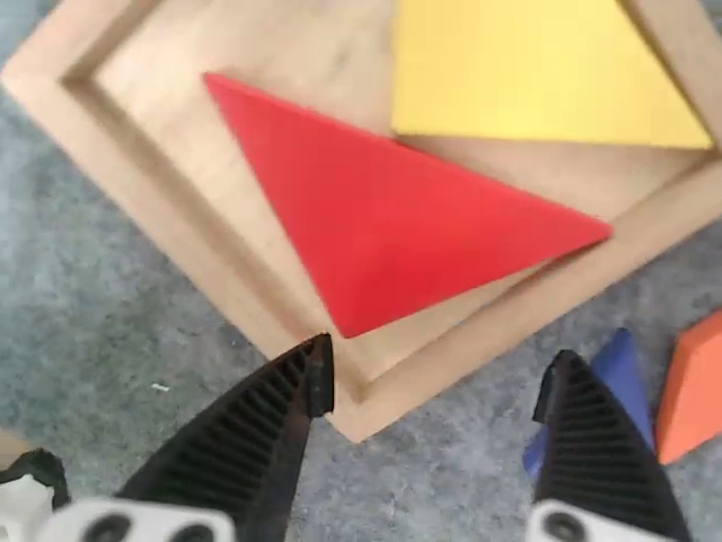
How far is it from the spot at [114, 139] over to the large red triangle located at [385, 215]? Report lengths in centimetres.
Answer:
6.3 centimetres.
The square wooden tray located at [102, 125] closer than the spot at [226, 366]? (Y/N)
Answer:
Y.
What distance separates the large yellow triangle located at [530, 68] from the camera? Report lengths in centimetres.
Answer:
10.6 centimetres.
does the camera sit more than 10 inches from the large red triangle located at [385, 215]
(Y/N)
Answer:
N.
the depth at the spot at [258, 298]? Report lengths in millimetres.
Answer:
127 millimetres.
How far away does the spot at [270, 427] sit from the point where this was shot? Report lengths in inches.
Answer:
3.7 inches.
